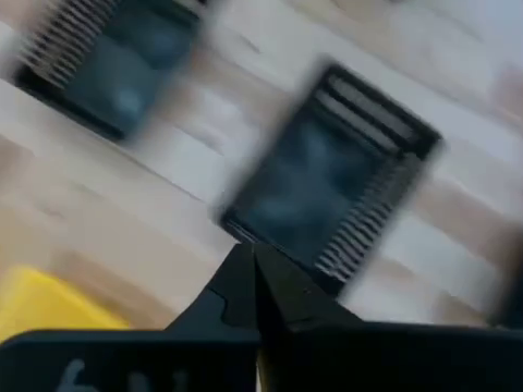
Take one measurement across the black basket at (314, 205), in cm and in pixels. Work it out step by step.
Actual size ≈ 11.9 cm
Opposite edges: (274, 142), (389, 219)
Size in the image = √((389 - 274)² + (219 - 142)²) = 138 px
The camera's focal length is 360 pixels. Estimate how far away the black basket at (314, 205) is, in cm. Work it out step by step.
Depth = focal length × actual size / size in the image = 360 × 11.9 / 138 = 31.0 cm
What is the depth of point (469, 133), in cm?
33.7
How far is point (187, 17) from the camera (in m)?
0.32
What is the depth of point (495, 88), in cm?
34.1
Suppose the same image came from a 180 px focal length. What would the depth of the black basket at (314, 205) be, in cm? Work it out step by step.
Depth = focal length × actual size / size in the image = 180 × 11.9 / 138 = 15.5 cm
